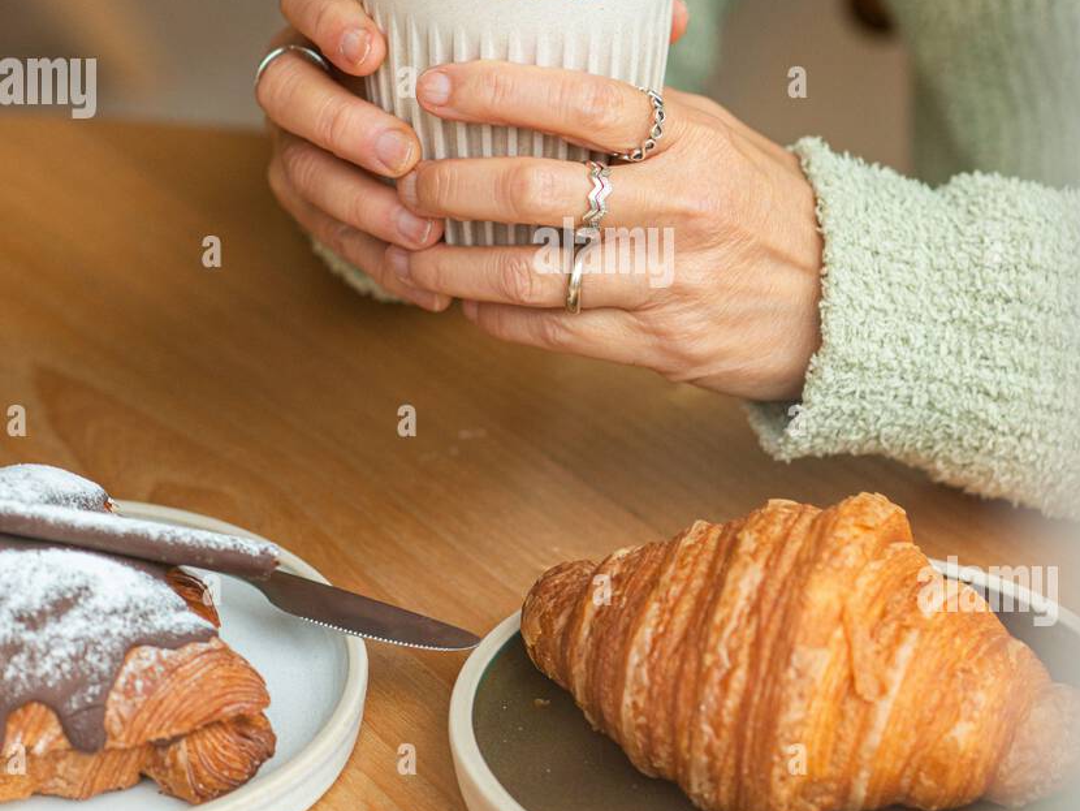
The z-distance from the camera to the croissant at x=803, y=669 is 75 cm.
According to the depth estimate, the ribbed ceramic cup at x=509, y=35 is 85 cm from the camera.
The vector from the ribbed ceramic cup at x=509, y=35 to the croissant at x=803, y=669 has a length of 21 cm.
